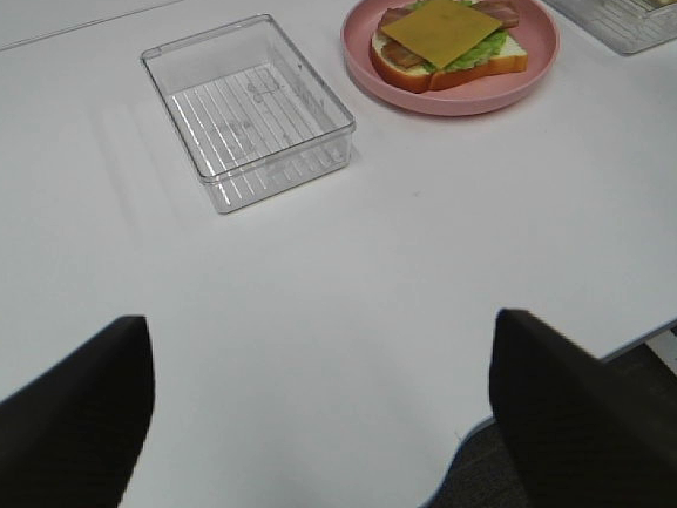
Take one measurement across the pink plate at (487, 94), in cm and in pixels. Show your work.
Real size: about 20.3 cm
Opposite edges: (344, 46), (557, 46)
Size in the image = 557 - 344 = 213 px
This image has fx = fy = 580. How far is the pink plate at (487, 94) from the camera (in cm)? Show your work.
Depth = focal length * real size / size in the image = 580 * 20.3 / 213 = 55.3 cm
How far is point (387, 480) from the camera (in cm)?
33.4
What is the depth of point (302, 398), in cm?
36.8
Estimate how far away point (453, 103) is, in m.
0.514
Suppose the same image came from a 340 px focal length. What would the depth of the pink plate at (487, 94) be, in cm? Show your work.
Depth = focal length * real size / size in the image = 340 * 20.3 / 213 = 32.4 cm
